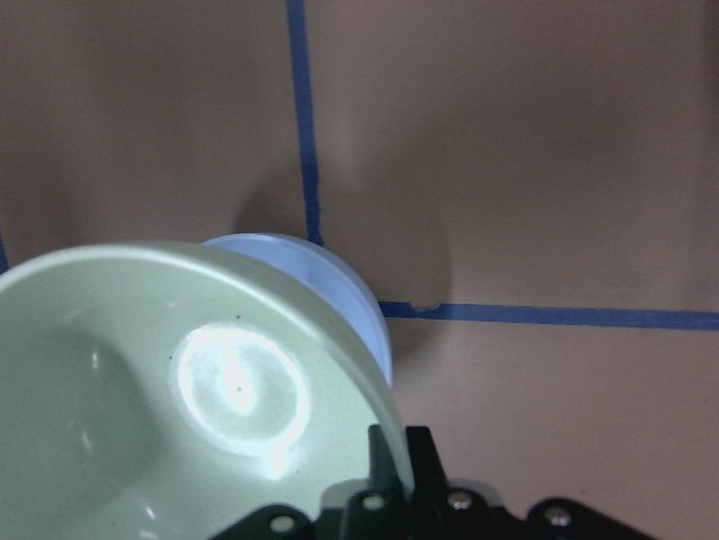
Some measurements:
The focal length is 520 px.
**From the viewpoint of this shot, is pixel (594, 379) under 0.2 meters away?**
No.

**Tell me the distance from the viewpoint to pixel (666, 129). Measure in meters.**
0.241 meters.

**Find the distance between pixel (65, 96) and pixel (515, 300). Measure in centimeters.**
28.7 centimeters.

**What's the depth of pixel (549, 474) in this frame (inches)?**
12.0 inches.

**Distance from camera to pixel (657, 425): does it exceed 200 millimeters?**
Yes.

